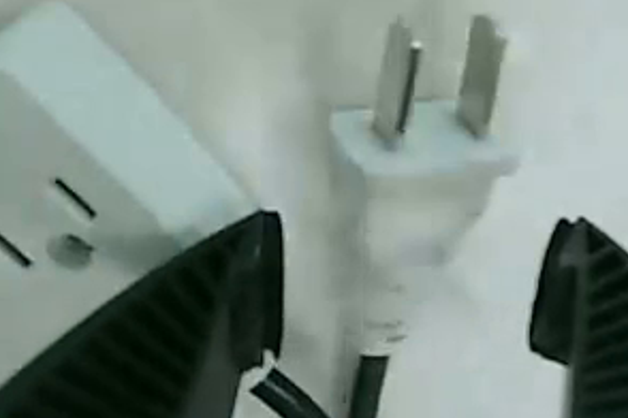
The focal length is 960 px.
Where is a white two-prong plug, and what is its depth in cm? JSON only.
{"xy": [426, 163], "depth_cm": 13.0}
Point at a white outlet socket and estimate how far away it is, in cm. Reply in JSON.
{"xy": [45, 163], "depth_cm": 13.2}
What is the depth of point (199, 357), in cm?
10.5
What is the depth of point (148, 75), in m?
0.130
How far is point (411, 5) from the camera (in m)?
0.125
